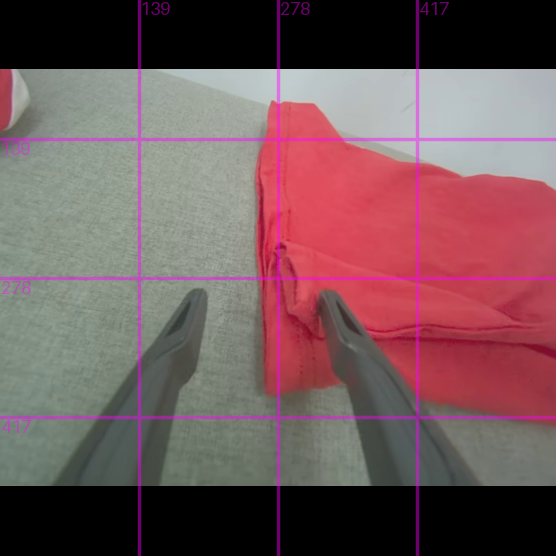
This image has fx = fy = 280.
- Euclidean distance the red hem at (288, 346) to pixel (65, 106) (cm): 21.4
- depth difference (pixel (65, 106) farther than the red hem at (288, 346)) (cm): 6.0
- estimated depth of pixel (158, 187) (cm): 15.3
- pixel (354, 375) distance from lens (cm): 8.0
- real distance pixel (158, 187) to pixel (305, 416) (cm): 13.8
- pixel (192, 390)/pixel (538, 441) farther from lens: pixel (538, 441)
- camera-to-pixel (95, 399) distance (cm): 9.0
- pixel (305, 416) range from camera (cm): 11.0
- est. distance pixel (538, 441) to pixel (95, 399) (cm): 20.7
